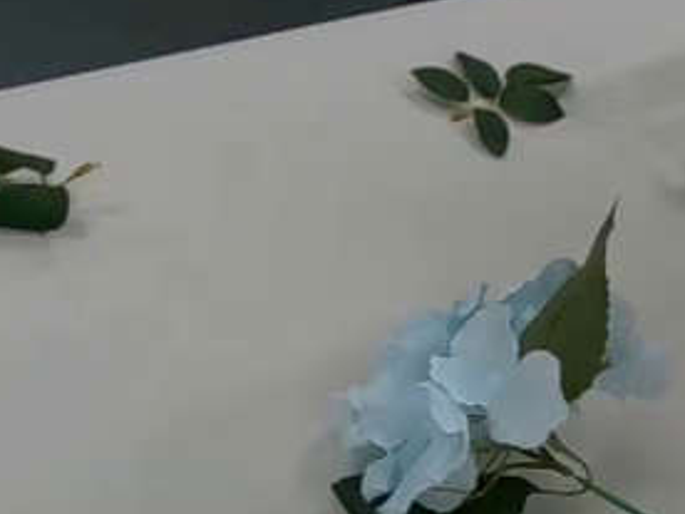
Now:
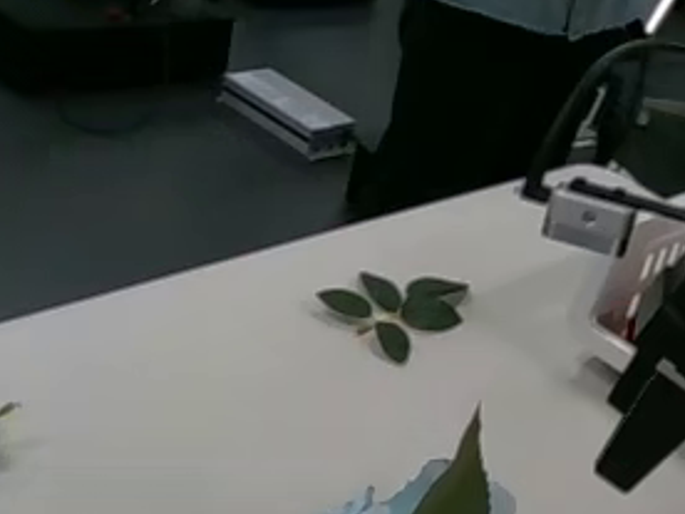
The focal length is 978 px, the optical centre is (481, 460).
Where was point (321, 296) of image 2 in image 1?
[416, 74]
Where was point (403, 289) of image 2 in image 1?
[503, 74]
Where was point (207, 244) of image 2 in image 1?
[267, 19]
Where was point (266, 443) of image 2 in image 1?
[357, 230]
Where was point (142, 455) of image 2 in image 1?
[226, 233]
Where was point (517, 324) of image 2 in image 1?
[623, 123]
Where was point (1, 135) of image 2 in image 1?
out of view
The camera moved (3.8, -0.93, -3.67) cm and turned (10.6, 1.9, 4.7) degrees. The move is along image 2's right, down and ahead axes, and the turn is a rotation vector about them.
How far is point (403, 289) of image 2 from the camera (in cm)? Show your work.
Match in image 1: (503, 74)
Lens distortion: small
Without the rotation = (503, 74) rotated by (-10.6, -1.9, -4.7) degrees = (447, 272)
Parallax in x = 447 - 403 = 44 px
Pixels from centre = 447 - 481 = -34 px
Depth = (focal length * move right - pixels from centre * move ahead) / parallax = (978 * 3.8 - (-34) * (-3.67)) / 44 = (3716.4 - 124.78) / 44 = 3591.62 / 44 = 81.6 cm
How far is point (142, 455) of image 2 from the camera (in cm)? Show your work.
Match in image 1: (226, 233)
Lens distortion: small
Without the rotation = (226, 233) rotated by (-10.6, -1.9, -4.7) degrees = (187, 439)
Parallax in x = 187 - 142 = 45 px
Pixels from centre = 187 - 481 = -294 px
Depth = (focal length * move right - pixels from centre * move ahead) / parallax = (978 * 3.8 - (-294) * (-3.67)) / 45 = (3716.4 - 1078.98) / 45 = 2637.42 / 45 = 58.6 cm
